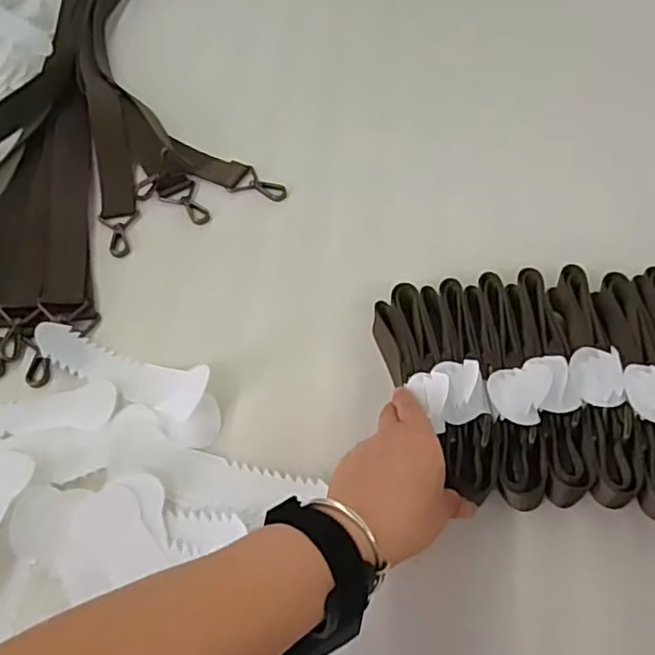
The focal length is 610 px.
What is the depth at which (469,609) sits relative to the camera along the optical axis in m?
0.42

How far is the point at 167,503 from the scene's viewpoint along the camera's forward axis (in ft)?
1.54

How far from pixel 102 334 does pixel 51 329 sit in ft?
0.14

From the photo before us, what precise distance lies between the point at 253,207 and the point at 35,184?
0.790 ft

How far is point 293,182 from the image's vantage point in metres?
0.67

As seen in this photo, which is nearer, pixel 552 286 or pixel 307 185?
pixel 552 286

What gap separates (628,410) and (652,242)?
0.18 m

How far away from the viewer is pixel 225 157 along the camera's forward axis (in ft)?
2.27

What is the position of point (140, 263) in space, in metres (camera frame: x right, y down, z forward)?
(-0.190, -0.065, 0.626)

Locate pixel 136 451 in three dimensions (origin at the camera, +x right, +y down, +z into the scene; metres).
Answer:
(-0.154, 0.099, 0.494)

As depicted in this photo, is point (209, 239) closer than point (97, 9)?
Yes

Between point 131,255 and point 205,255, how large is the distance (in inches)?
3.07

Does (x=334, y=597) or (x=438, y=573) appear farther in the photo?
(x=438, y=573)

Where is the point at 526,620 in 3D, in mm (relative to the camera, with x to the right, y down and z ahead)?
(135, 200, 415)

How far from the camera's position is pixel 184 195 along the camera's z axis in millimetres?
671

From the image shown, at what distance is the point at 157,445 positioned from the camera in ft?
1.64

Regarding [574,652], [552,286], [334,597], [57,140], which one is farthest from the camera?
[57,140]

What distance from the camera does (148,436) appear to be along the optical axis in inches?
19.85

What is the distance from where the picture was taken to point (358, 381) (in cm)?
52.7

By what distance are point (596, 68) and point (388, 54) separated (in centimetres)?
26.7

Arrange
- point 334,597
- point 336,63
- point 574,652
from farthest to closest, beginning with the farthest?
point 336,63, point 574,652, point 334,597

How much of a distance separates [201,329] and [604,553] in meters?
0.38

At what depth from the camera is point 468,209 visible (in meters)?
0.63
